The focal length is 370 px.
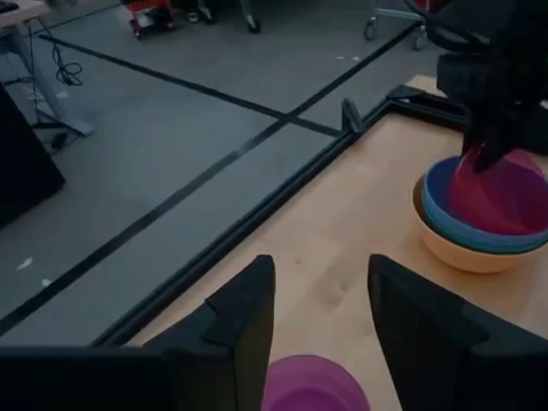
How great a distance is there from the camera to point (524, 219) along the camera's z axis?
419mm

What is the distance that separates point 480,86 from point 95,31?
4279 millimetres

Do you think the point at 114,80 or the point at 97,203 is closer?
the point at 97,203

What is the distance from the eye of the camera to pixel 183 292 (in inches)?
18.93

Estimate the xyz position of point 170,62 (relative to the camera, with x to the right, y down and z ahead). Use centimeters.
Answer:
(-81.7, -113.7, 297.8)

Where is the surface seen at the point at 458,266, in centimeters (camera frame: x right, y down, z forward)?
(22.6, 7.5, 44.0)

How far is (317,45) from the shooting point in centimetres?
297.4

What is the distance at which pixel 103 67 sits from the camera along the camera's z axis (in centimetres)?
300.9

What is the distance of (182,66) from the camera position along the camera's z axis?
287.9 cm

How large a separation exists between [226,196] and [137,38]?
2.572 meters

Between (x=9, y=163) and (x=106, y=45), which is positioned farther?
(x=106, y=45)

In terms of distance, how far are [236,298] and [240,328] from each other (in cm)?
1.2

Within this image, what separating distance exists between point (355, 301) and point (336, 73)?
236.5 centimetres

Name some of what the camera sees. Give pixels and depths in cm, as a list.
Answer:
- purple bowl (311, 386): 36.3 cm
- blue bowl (440, 200): 44.6 cm
- orange bowl (475, 254): 40.3 cm
- pink-red bowl (512, 200): 43.2 cm

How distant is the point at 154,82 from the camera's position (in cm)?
269.8

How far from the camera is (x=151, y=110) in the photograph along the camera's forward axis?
239.6 centimetres

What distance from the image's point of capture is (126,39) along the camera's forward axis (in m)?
3.505

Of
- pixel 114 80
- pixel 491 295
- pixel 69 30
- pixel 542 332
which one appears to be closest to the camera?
pixel 542 332
